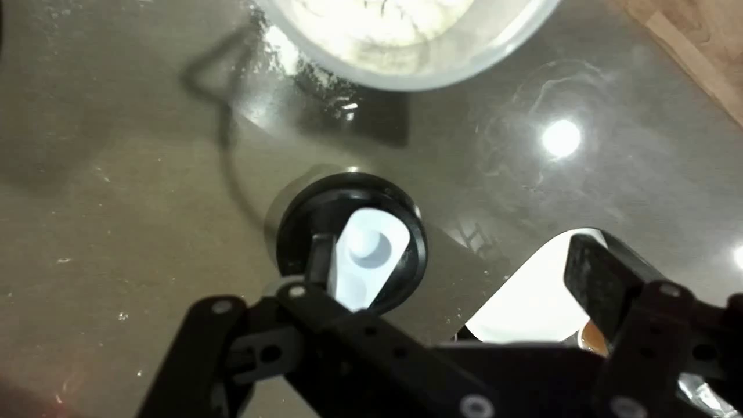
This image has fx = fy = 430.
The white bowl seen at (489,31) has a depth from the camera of 132mm.
